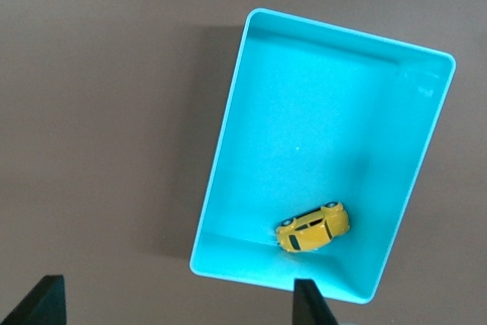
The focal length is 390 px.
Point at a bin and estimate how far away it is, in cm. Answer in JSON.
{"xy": [231, 164], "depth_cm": 55.1}
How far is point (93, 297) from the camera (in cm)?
58.9
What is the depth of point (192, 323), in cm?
60.4
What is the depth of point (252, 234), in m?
0.576
